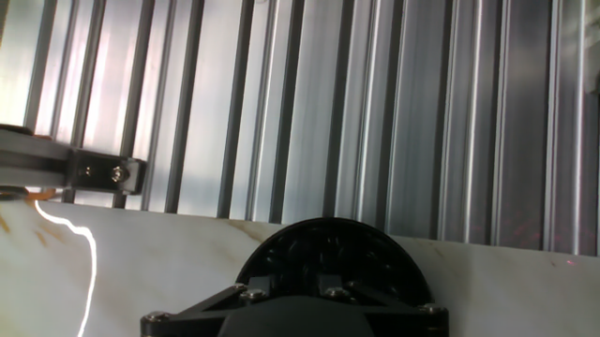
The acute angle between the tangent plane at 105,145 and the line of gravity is 90 degrees.
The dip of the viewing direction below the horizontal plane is 83 degrees.
